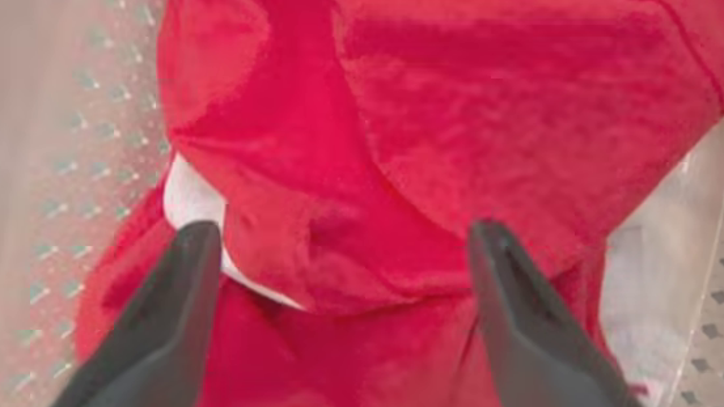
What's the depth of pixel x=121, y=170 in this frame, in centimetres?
22.0 centimetres

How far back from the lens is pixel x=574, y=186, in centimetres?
15.9 centimetres

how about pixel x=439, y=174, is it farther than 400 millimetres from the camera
no

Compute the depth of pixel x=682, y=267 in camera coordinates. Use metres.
0.205 metres

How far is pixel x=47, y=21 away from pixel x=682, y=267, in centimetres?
20.7 centimetres

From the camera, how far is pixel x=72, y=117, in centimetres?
19.7 centimetres

